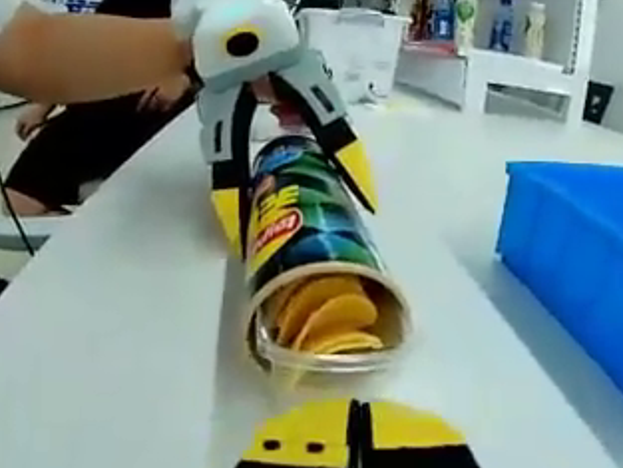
[request] Is pixel (530,116) nearer to the camera than the stacked yellow chips at (323,307), or the other way round?
[reply] That's the stacked yellow chips at (323,307).
[request] please estimate depth for pixel (422,393)
Answer in cm.
[reply] About 18.0 cm.
[request] distance from the broad white round table at (66,395) to the stacked yellow chips at (323,307)? Answer in cm.
[reply] Around 13.1 cm, point to point.
[request] What's the camera depth reading for pixel (90,64)? Answer in cm.
[reply] Roughly 34.8 cm from the viewpoint.
[request] Let me know whether the broad white round table at (66,395) is farther from the camera than 7 cm.
[reply] Yes.
[request] How far away does pixel (572,347) sit from the point where this was shot? Answer in cm.
[reply] Estimated at 20.0 cm.
[request] Is the separation between pixel (355,84) and the camera under 61 cm?
[reply] No.
[request] For pixel (227,90) and pixel (321,178), how much farther from the camera is the first? Answer in cm.
[reply] 6.4 cm farther.
